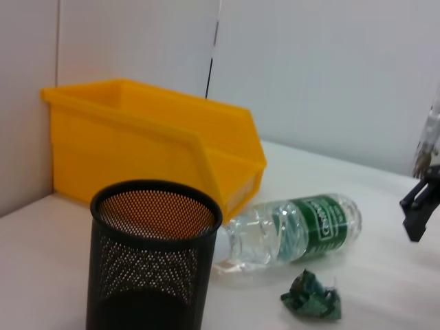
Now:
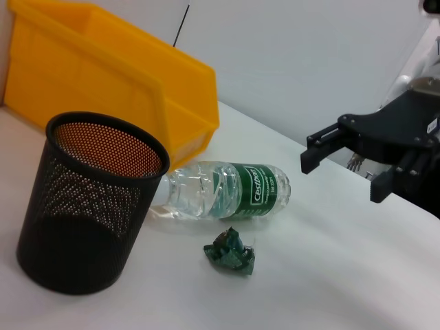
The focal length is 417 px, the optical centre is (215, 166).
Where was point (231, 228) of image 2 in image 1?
[305, 271]
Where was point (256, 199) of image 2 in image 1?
[325, 232]
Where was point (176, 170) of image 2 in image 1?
[232, 220]
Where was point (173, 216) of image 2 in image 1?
[240, 268]
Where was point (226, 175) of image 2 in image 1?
[286, 214]
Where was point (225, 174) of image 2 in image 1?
[284, 213]
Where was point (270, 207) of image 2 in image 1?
[343, 238]
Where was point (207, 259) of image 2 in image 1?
[287, 310]
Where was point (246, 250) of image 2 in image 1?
[328, 292]
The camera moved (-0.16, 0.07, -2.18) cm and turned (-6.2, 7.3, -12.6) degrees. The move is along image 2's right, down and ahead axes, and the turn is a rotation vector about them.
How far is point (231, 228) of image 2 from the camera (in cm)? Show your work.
In image 1: (305, 271)
Lens distortion: small
With the camera's turn undone = (305, 271) rotated by (6.2, -7.3, 12.6) degrees = (230, 234)
Shift in y = 234 - 228 = 6 px, too small to triangulate
Depth by eye ≈ 38.8 cm
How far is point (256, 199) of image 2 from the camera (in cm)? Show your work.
In image 1: (325, 232)
Lens distortion: small
With the camera's turn undone = (325, 232) rotated by (6.2, -7.3, 12.6) degrees = (258, 201)
Shift in x = 258 - 256 = 2 px, too small to triangulate
Depth by eye ≈ 44.0 cm
